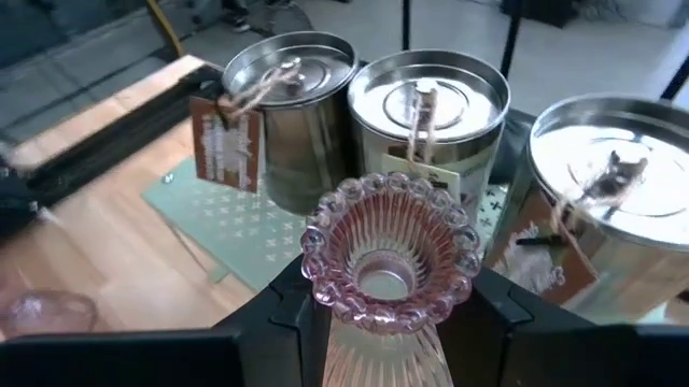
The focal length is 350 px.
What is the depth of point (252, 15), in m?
2.809
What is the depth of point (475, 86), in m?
0.174
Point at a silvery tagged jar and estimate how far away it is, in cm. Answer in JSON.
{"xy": [391, 82], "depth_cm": 17.9}
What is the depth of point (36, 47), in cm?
263.8
